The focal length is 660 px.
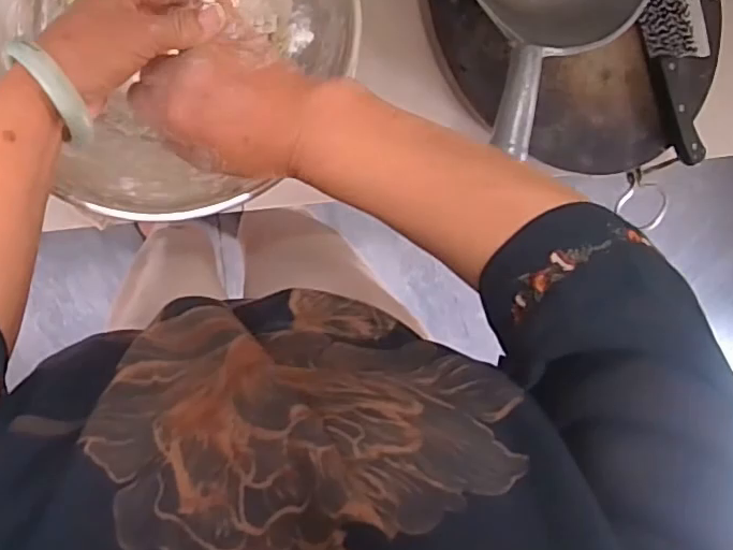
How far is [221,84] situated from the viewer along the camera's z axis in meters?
0.356

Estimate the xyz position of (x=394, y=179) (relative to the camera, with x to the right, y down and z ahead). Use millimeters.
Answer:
(16, -49, 349)

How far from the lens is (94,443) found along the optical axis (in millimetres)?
223

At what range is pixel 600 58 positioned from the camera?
1.822ft

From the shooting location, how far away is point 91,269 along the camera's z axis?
1192mm

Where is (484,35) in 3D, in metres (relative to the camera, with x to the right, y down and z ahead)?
(0.110, -0.193, 0.528)

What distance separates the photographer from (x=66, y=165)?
0.488 metres

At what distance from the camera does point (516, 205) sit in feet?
1.051

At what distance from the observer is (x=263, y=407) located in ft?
0.820

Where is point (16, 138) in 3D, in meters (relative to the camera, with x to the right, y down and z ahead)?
(-0.178, -0.070, 0.300)

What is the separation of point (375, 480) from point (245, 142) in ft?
0.688

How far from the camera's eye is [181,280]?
0.762m

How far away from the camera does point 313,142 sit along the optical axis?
36.0 centimetres
